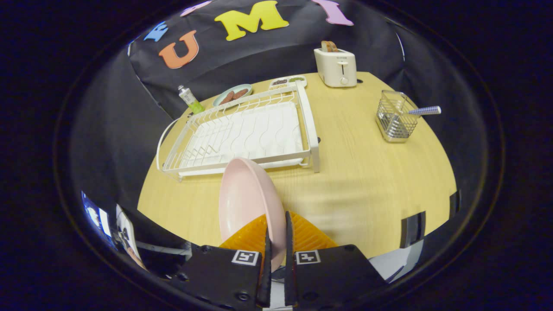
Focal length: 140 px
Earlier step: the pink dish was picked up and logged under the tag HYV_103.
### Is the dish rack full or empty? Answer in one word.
Empty

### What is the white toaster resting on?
The white toaster is on the wooden table.

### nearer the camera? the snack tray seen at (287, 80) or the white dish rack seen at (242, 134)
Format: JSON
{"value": "white dish rack"}

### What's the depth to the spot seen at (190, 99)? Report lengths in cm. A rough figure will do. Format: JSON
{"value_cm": 49}

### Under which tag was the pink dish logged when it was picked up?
The tag HYV_103

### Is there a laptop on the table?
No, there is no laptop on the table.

